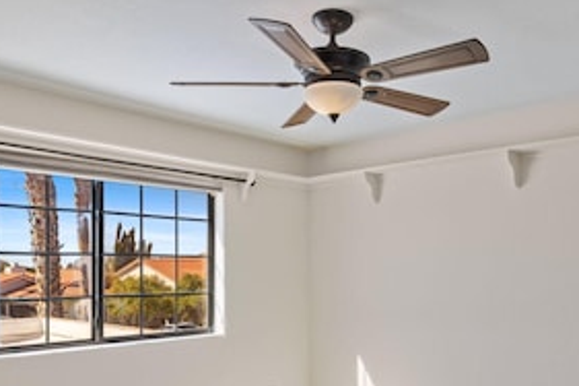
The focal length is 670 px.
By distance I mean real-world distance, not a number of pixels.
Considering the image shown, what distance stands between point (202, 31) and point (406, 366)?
9.06 ft

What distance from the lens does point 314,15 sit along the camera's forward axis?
111 inches

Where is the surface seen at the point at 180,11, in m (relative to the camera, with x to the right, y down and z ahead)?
(-0.43, -0.72, 2.87)

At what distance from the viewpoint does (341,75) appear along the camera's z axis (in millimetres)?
2714

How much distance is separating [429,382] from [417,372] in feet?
0.41

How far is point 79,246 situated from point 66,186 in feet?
1.24

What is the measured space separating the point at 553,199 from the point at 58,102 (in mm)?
2937

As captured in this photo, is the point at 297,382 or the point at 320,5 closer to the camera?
the point at 320,5

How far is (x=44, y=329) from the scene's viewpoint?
410 centimetres

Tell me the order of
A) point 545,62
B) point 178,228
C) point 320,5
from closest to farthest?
point 320,5 < point 545,62 < point 178,228

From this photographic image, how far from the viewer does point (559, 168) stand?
3951 millimetres

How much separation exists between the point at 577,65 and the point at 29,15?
2.54 m

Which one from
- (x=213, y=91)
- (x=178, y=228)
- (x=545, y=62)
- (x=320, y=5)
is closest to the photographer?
(x=320, y=5)

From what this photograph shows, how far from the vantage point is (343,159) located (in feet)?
17.2

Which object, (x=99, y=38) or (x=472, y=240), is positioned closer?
(x=99, y=38)

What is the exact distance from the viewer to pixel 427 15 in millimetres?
2799

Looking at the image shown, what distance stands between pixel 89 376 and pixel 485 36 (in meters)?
2.93

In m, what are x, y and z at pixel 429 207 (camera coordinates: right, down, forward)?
(0.98, 0.11, 4.60)

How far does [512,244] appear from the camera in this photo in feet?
13.6

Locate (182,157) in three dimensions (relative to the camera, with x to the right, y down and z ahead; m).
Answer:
(-0.69, -0.21, 4.56)

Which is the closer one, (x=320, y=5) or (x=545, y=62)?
(x=320, y=5)

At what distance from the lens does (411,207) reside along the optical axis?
4715 millimetres

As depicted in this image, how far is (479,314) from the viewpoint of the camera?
425 cm
